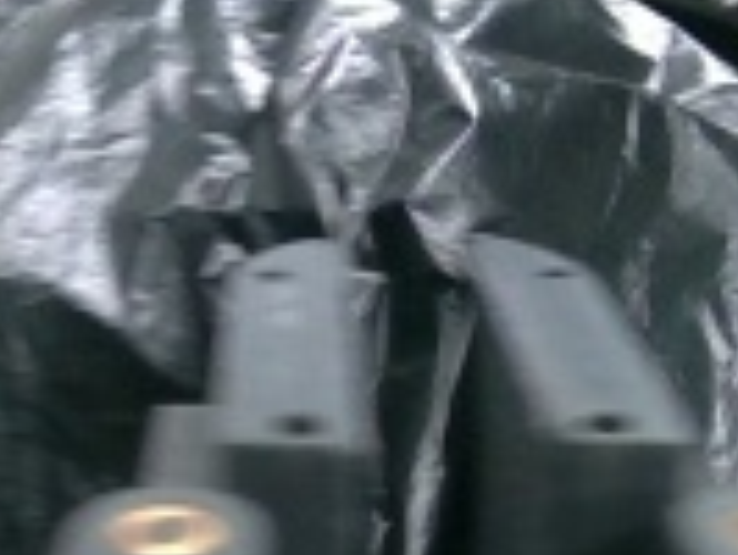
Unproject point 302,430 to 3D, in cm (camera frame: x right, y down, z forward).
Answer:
(-0.5, 1.1, 8.6)

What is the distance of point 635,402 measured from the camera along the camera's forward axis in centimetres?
8.8

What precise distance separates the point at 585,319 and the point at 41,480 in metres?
0.059

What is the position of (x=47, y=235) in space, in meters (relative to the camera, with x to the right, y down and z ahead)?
(-0.036, -0.005, 0.131)

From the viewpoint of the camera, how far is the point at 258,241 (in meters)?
0.138

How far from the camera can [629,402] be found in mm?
88

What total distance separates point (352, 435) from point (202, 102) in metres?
0.081

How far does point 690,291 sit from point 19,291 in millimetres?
85

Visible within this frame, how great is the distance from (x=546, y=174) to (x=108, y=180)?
5.8cm

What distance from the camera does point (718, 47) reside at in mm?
1257

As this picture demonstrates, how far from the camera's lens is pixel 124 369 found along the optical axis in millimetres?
123

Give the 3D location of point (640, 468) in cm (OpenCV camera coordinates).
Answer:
(1.8, 1.3, 8.4)

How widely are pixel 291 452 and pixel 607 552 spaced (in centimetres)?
2.3

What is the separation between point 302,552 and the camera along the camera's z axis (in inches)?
3.31

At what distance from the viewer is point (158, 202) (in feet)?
0.462

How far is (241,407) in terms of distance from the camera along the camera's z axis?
87 mm

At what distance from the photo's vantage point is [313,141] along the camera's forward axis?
0.501ft

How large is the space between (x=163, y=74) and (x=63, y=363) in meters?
0.050
